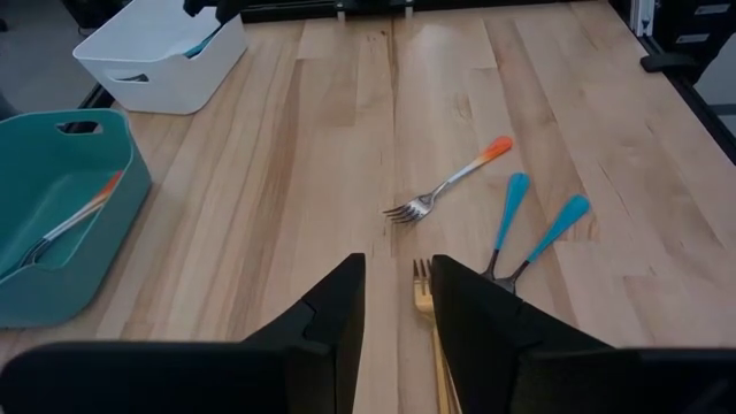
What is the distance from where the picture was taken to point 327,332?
62mm

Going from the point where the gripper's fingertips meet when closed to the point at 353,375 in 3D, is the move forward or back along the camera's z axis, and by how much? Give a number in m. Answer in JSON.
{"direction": "back", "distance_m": 0.027}

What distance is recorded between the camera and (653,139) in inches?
15.43

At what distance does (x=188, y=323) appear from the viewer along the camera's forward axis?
308 mm

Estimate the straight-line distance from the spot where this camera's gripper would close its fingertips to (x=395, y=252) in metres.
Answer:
0.226

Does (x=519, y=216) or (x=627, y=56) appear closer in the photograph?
(x=519, y=216)

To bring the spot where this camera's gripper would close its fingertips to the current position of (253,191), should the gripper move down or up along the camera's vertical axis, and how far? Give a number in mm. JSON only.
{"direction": "up", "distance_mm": 39}

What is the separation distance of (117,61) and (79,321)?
29.0cm

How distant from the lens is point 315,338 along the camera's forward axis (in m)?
0.060

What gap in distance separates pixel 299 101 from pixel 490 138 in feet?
0.788

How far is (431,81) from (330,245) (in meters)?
0.268

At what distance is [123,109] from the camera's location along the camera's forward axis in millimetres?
495

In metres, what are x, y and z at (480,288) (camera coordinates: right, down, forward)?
(0.024, 0.017, 0.081)

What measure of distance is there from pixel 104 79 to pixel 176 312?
32.2cm

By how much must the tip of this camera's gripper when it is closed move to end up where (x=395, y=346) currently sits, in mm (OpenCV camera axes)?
(9, 86, 176)

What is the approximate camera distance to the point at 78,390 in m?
0.035

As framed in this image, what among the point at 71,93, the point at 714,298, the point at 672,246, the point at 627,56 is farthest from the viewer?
the point at 71,93

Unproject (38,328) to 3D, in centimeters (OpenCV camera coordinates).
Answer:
(-28.3, 10.1, 31.5)

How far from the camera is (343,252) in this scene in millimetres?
339

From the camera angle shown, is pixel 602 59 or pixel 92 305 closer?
pixel 92 305

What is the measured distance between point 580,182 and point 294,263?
0.287 metres

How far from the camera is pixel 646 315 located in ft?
0.932

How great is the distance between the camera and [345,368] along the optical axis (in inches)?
2.74

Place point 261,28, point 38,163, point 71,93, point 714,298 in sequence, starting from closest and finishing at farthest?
point 714,298, point 38,163, point 261,28, point 71,93

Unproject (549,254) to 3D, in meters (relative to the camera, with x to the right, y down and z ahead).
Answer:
(0.155, 0.038, 0.321)

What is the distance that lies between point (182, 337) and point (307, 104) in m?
0.302

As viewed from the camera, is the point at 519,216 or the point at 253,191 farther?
the point at 253,191
